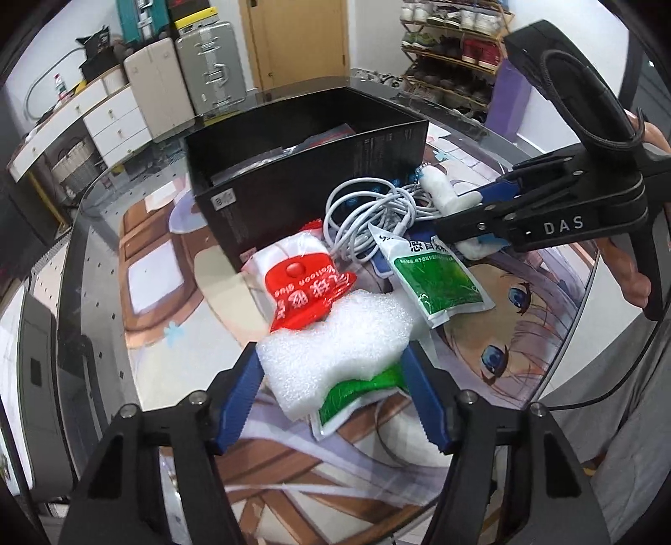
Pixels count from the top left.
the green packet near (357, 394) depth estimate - 5 in.
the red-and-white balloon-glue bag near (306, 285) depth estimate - 6 in.
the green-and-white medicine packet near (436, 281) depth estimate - 5 in.
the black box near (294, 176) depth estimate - 6 in.
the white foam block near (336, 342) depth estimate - 4 in.
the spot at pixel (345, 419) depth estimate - 5 in.
